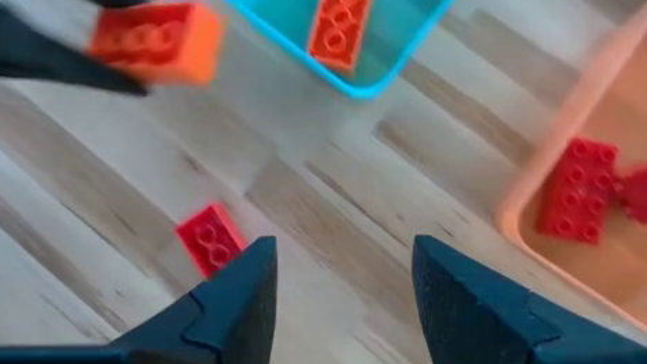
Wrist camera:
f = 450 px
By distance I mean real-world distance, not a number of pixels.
Point column 481, row 244 and point column 322, row 80 sit about 15.6 centimeters from each other.
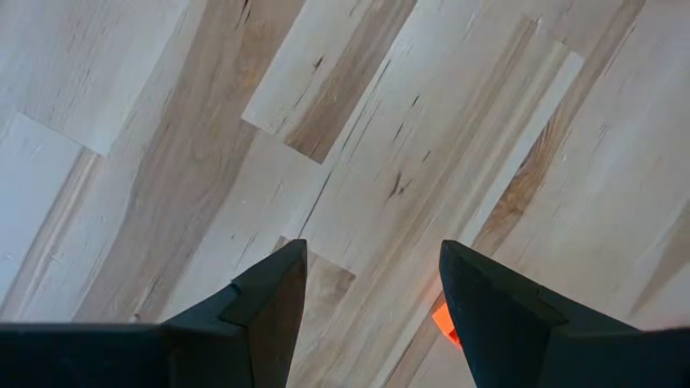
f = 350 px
Point column 520, row 280 and point column 290, row 147 sit about 11.9 centimeters from each other.
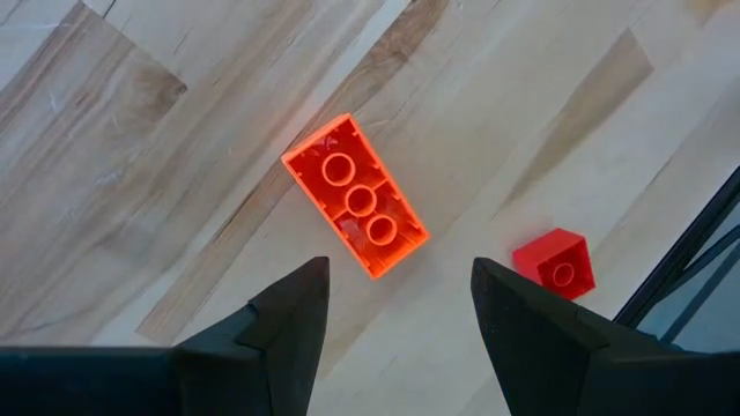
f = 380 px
Point column 500, row 246 and point column 219, row 149 sit about 15.0 centimeters from each other.
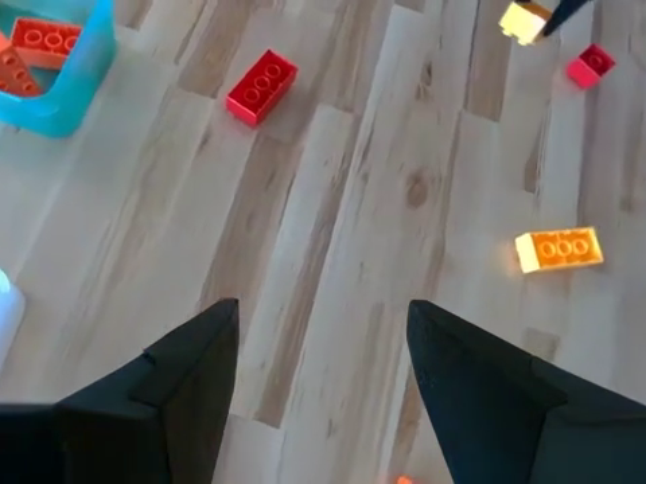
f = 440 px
Point column 174, row 327 and point column 355, row 159 sit about 21.3 centimeters from each other.
